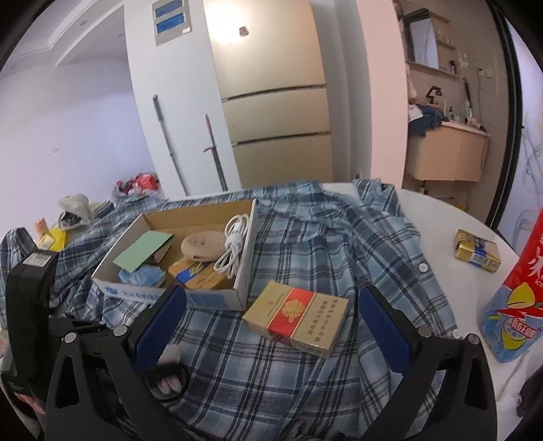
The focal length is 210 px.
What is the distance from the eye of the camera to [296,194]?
0.407 meters

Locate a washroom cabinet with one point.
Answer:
(445, 156)

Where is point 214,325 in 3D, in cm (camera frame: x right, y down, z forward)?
(-6.2, 10.9, 20.5)

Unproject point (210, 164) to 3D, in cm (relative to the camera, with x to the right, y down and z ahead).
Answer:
(-50.3, -51.5, 163.7)

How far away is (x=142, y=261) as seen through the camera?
0.252 metres

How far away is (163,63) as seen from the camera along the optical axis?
43.65 inches

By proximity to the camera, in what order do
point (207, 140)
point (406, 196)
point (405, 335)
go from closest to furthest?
point (405, 335)
point (406, 196)
point (207, 140)

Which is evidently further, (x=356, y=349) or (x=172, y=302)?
(x=356, y=349)

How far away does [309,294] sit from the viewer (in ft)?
0.636

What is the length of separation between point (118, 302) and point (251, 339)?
0.214 meters

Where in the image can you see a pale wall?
[68,112]

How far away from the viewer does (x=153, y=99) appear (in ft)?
4.208

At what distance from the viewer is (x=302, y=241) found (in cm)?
30.1

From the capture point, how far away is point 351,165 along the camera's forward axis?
1508mm

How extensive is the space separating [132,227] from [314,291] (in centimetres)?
34.0

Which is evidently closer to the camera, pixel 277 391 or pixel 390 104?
pixel 277 391

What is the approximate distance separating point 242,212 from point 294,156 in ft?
2.559

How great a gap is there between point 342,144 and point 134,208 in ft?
4.847

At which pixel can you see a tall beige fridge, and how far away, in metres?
(275,102), 0.882 metres

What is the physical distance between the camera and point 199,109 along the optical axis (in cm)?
135.9
